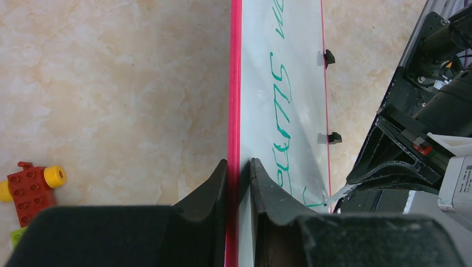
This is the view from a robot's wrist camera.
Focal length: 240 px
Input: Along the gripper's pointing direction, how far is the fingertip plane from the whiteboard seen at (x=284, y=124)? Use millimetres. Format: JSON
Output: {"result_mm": 60}
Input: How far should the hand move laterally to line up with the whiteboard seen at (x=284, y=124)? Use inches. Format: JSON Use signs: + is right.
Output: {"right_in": 1.5}
